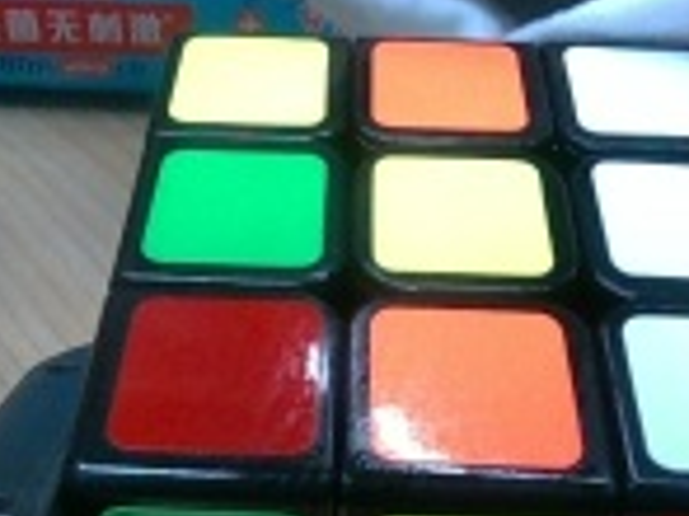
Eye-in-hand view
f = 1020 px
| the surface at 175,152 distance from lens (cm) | 8.9 |
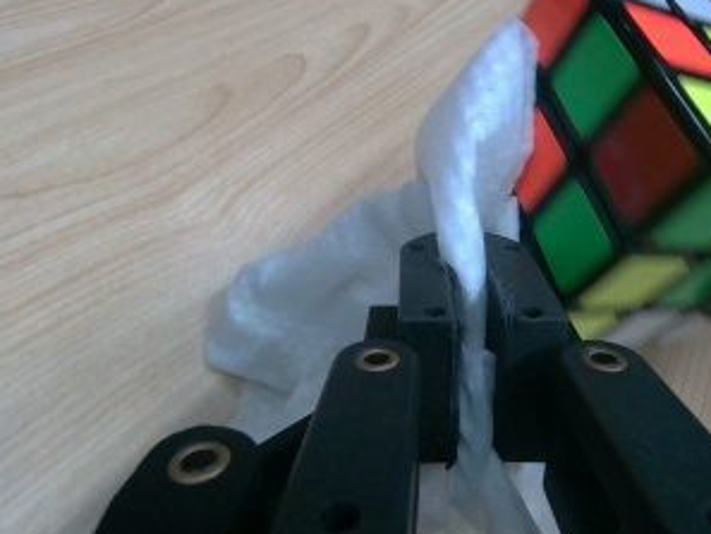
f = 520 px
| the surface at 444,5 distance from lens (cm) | 28.9 |
